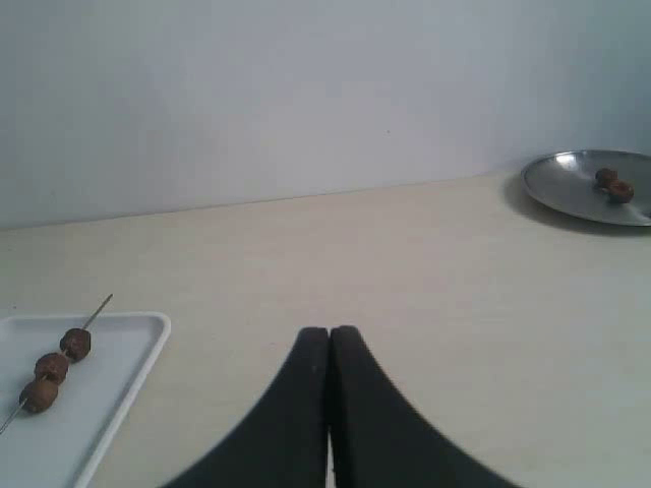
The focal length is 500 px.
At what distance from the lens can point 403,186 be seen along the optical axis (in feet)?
2.277

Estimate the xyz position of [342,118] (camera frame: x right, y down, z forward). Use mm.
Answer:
(23, -135, 641)

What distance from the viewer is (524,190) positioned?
2.112 ft

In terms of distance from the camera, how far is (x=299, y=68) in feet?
1.989

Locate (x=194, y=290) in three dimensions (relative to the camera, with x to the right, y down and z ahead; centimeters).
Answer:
(-13.3, 6.8, 51.8)

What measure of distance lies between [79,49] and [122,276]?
278mm

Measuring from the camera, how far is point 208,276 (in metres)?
0.542

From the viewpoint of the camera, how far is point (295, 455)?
68 millimetres

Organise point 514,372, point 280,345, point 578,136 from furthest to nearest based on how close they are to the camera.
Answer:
point 578,136
point 280,345
point 514,372

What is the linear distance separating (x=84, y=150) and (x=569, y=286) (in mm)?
597

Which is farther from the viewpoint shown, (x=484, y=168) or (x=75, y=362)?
(x=484, y=168)

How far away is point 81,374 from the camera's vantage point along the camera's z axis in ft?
1.375

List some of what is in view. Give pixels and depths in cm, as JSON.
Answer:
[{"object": "round metal plate", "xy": [570, 194], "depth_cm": 61.1}]

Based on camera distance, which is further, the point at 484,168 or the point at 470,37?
the point at 484,168

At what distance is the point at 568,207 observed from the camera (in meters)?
0.579

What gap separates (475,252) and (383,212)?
13.9cm

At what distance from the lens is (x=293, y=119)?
64.2 cm

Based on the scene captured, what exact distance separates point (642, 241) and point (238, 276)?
41.6 centimetres
